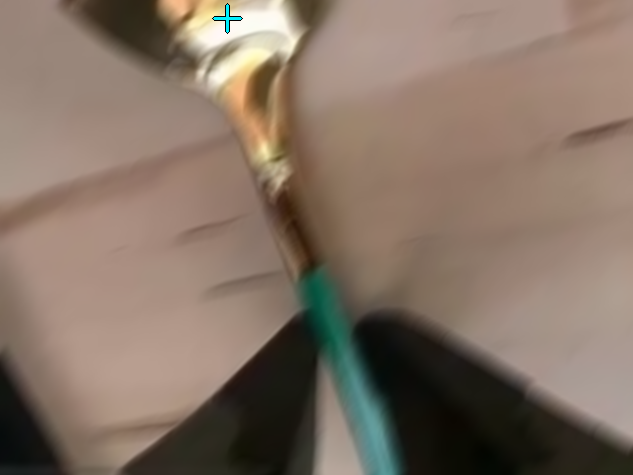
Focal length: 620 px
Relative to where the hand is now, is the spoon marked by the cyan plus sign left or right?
left
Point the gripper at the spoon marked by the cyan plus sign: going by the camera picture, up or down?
up
